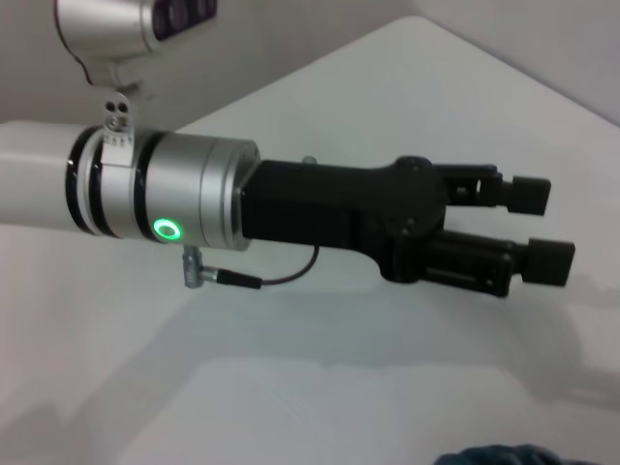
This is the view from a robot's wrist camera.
Which is farther away in this picture, the spot at pixel (418, 330) or the spot at pixel (111, 112)? Answer: The spot at pixel (418, 330) is further.
Please report the distance between the lens and the spot at pixel (189, 345). Answer: It's about 46.0 cm away.
the depth at the spot at pixel (416, 383)? Answer: The camera is 38.1 cm from the spot at pixel (416, 383).
Guess how far the spot at pixel (147, 222) is from the lens. Answer: 28.3 cm.
What's the depth of the spot at pixel (513, 36) in this frame? Answer: It's roughly 54.5 cm from the lens.
Find the distance between the spot at pixel (7, 340) and the spot at pixel (111, 112). Answer: roughly 34.6 cm
Please tell me the depth of the spot at pixel (7, 340) as seen from the camera. Answer: About 52.7 cm.
